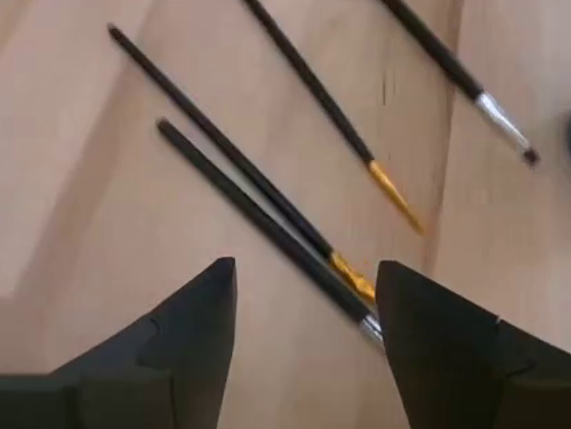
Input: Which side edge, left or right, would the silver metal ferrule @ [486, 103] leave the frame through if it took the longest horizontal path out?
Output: left
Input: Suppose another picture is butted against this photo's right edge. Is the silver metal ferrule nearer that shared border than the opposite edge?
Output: yes
